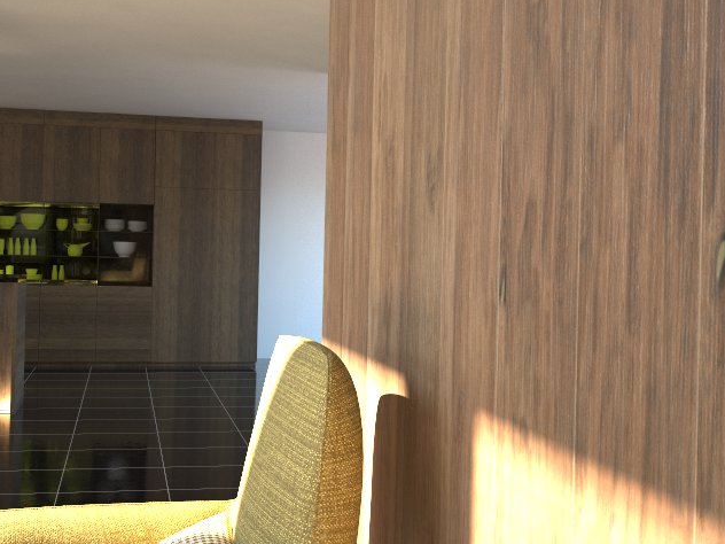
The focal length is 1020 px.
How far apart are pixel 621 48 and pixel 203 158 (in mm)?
9947

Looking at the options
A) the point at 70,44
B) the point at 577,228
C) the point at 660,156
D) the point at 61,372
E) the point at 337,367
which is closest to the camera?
the point at 660,156

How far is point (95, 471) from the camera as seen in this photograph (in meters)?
5.83

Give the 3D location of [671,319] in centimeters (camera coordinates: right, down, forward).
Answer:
(34, 5, 114)

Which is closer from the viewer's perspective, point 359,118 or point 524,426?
point 524,426

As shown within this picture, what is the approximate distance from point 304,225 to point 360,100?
374 inches

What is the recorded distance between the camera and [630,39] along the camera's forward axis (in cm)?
123

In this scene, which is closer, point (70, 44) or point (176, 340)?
point (70, 44)

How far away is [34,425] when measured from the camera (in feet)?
23.8

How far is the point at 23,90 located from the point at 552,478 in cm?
871

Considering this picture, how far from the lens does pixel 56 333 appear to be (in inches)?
419

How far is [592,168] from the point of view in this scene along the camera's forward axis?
1.33 m

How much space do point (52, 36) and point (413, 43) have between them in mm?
5245

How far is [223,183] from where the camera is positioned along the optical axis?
11.0m

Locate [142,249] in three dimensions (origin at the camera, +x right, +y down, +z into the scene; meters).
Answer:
(-2.51, -0.26, 11.60)

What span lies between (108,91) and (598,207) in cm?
844

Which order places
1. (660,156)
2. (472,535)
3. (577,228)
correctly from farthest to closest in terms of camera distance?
(472,535) > (577,228) > (660,156)

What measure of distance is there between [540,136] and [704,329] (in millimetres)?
508

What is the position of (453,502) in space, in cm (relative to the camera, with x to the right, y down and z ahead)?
(17, 42, 186)

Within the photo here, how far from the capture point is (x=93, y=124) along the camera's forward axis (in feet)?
35.0

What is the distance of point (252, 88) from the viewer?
29.1ft

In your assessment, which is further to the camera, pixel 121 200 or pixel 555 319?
pixel 121 200

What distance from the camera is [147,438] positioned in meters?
6.83
